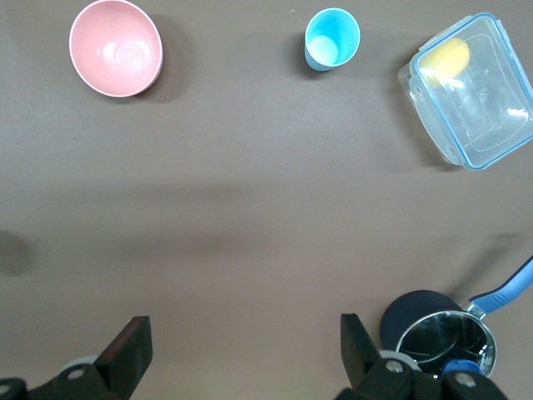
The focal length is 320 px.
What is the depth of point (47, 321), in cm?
59.7
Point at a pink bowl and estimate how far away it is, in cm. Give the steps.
Location: (117, 47)
Opposite edges: (68, 48), (162, 48)
Size in the image = 162 - 68 = 94 px
Physical size ~ 13.4 cm
Depth = focal length * physical size / size in the image = 320 * 13.4 / 94 = 45.6 cm
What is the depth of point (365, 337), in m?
0.125
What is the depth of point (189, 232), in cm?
57.1
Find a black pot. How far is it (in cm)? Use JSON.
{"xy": [440, 337], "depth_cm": 58.6}
